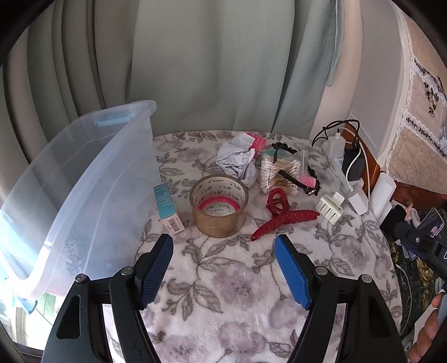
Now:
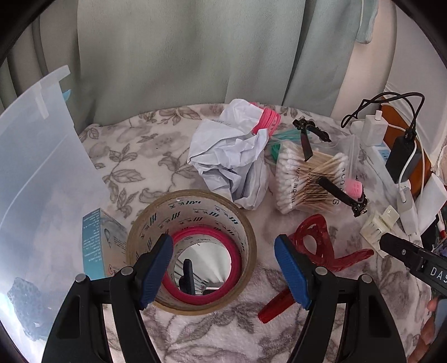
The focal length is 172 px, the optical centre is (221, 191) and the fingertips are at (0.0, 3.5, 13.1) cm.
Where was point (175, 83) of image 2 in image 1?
[201, 114]
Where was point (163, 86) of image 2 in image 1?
[192, 115]
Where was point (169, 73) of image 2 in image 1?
[197, 107]
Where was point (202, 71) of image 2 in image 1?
[219, 108]
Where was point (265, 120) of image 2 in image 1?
[256, 143]
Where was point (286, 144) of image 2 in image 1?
[264, 156]
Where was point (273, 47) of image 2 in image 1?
[265, 95]
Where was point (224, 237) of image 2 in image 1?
[231, 202]
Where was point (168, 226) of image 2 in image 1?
[204, 194]
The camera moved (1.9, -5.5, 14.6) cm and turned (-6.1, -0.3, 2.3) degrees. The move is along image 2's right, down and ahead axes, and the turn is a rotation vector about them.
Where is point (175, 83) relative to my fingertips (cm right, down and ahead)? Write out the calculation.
Match in image 1: (201, 114)
Lens distortion: too large to triangulate
Estimated depth ≈ 24.8 cm
Right of the camera ≈ -7.9 cm
Down from the camera ≈ -18.7 cm
Offset = (right, down, depth) − fingertips = (-7.9, -18.7, 24.8) − (0.0, 3.5, 13.1) = (-7.9, -22.2, 11.7) cm
Would closing now pinch that exact spot? no
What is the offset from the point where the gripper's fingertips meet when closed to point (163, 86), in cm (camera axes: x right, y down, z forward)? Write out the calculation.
Match in image 1: (192, 115)
Lens distortion: too large to triangulate
Estimated depth ≈ 24.8 cm
Right of the camera ≈ -10.2 cm
Down from the camera ≈ -18.3 cm
Offset = (right, down, depth) − fingertips = (-10.2, -18.3, 24.8) − (0.0, 3.5, 13.1) = (-10.2, -21.8, 11.7) cm
Would closing now pinch that exact spot? no
